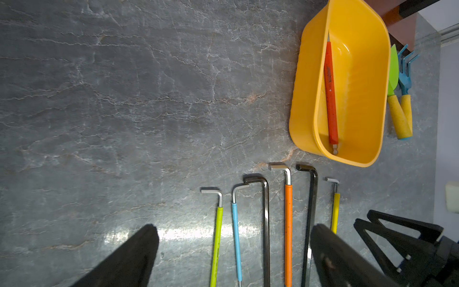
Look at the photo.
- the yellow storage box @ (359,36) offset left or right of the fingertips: right 24.1cm
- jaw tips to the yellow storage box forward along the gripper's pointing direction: 29.1cm
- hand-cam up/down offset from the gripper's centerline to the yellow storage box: up 11.6cm
